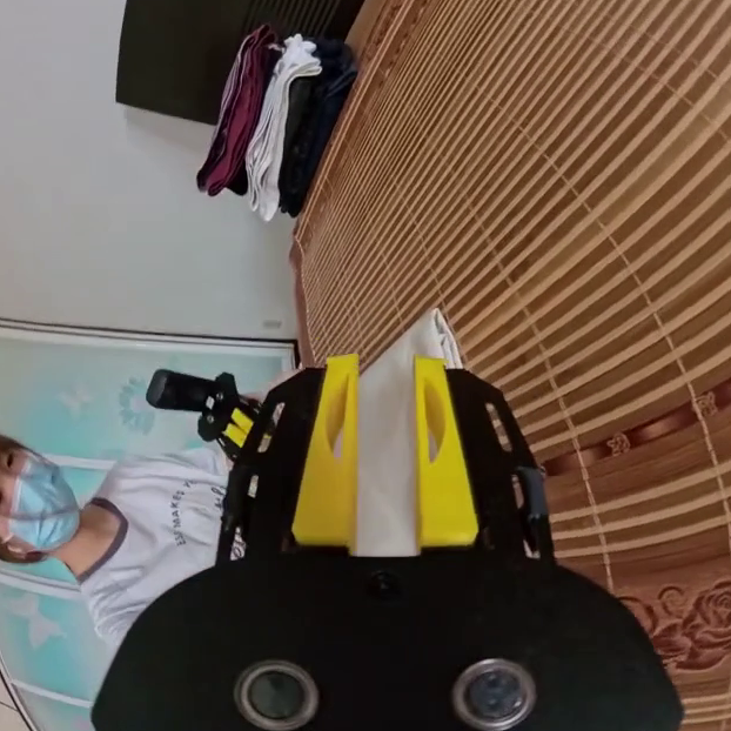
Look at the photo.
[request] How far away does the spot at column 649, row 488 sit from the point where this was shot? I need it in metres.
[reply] Approximately 0.206 metres.
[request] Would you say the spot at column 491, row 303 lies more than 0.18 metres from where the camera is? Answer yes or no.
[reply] Yes.
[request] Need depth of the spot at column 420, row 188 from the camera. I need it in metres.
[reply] Approximately 0.499 metres.
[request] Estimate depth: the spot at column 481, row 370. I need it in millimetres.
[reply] Approximately 393 millimetres.
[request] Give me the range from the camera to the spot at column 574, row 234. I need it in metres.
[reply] Approximately 0.268 metres.
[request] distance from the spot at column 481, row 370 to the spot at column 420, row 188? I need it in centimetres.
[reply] Approximately 32.4 centimetres.
